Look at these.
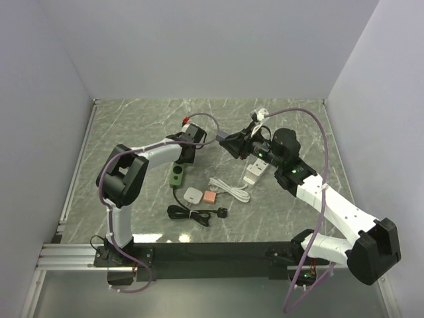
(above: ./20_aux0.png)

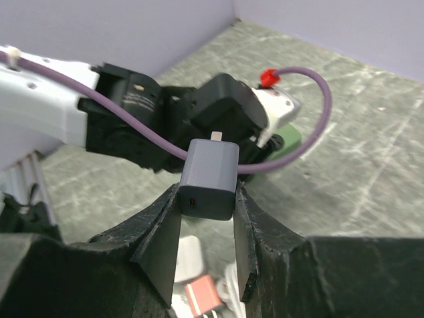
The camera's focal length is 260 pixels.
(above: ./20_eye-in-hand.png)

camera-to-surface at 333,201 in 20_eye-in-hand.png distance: 0.403 m.
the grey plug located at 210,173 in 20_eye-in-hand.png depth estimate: 0.129 m.
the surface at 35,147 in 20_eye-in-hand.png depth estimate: 0.706 m.
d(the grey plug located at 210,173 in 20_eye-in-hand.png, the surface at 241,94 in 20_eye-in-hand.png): 0.133 m.
